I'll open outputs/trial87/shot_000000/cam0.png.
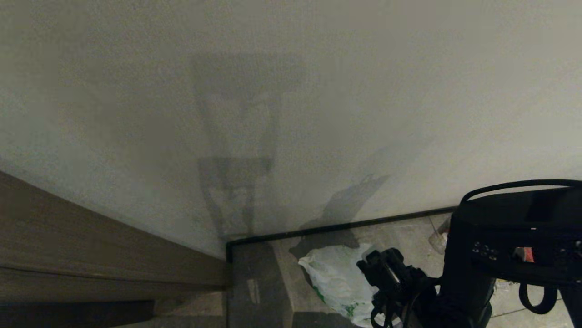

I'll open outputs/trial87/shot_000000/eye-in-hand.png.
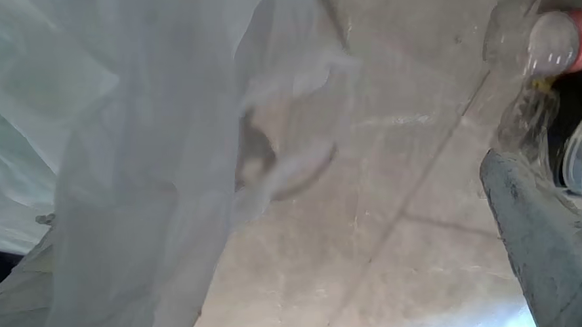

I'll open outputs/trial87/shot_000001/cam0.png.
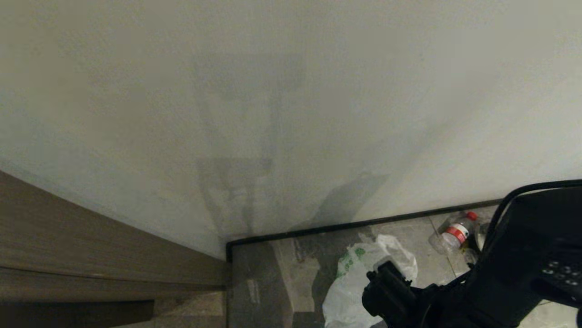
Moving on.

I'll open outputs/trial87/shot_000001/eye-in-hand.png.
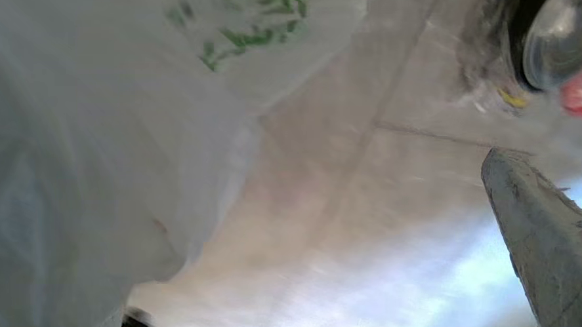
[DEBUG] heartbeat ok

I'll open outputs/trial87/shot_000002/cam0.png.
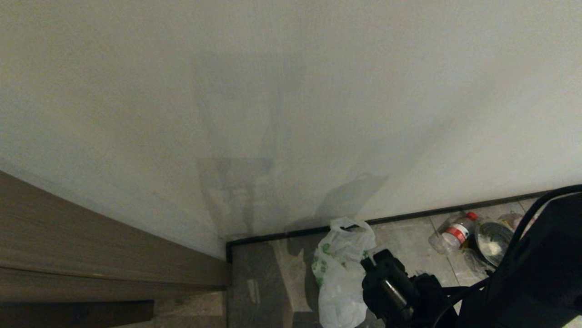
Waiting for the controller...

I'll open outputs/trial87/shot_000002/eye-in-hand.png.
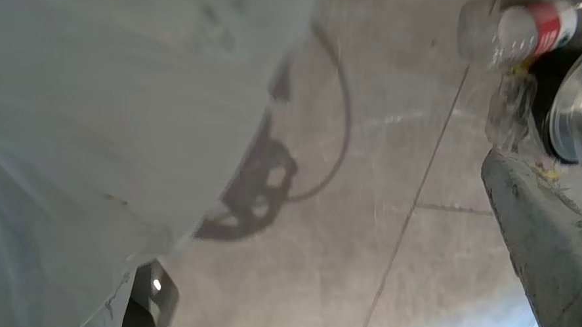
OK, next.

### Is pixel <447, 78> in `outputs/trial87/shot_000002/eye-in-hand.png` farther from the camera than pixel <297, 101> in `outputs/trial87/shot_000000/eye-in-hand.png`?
Yes

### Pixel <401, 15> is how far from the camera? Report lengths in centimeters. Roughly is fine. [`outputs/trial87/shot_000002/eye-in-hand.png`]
50 centimeters

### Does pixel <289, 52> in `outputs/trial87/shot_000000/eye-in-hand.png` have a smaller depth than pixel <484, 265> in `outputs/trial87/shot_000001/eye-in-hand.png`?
Yes

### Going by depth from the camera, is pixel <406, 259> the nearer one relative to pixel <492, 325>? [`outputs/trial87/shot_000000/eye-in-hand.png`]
Yes

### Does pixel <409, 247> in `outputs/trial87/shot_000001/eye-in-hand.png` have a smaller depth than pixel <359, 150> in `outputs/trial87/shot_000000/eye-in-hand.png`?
No

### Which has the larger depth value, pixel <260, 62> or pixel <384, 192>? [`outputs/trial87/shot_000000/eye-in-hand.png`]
Pixel <384, 192>

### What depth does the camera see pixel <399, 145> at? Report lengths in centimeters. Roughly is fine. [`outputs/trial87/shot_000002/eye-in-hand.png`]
58 centimeters

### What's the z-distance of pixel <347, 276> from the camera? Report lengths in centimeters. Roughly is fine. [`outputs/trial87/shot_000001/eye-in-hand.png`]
82 centimeters

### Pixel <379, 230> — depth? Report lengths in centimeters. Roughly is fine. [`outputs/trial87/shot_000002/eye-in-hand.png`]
65 centimeters

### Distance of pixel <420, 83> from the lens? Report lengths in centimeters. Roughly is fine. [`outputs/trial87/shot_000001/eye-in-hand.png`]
60 centimeters

